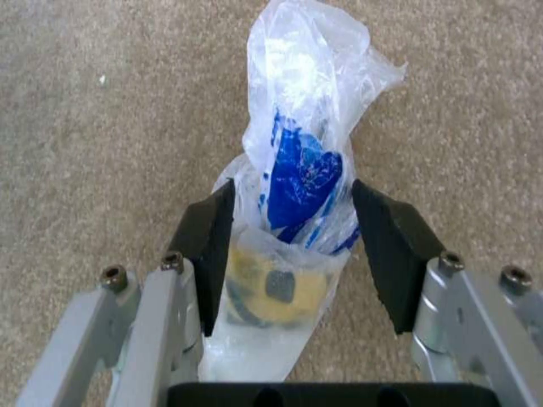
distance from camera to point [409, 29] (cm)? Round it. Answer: about 21 centimetres
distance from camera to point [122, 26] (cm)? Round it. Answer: about 24 centimetres
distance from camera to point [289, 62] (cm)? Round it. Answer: about 13 centimetres
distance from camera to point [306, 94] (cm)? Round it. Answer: about 13 centimetres
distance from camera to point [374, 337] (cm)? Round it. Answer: about 16 centimetres
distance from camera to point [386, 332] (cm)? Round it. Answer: about 16 centimetres
